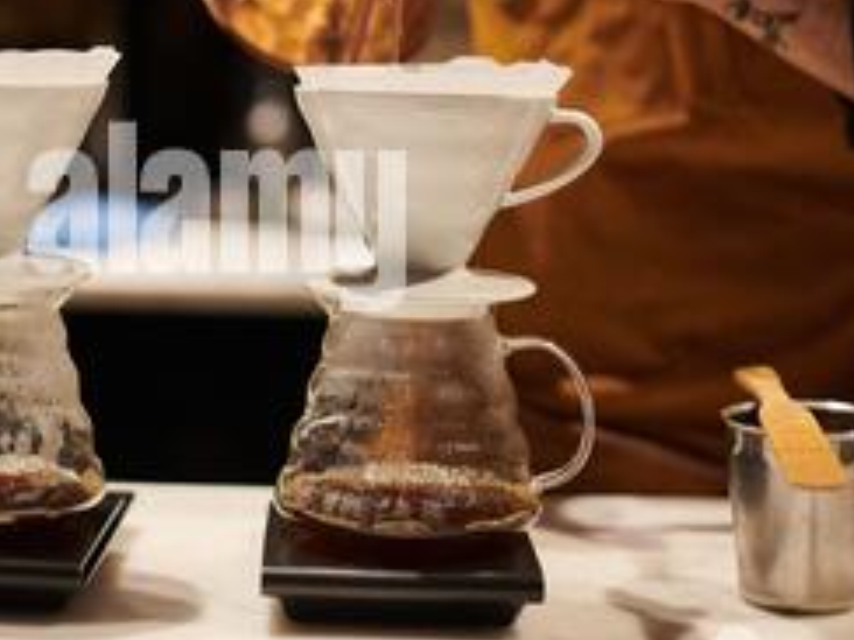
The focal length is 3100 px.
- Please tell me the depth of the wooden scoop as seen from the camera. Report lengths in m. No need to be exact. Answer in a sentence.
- The camera is separated from the wooden scoop by 1.4 metres.
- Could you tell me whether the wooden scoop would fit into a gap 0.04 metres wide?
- yes
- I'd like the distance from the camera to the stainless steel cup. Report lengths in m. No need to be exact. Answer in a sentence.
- The range from the camera to the stainless steel cup is 1.4 metres.
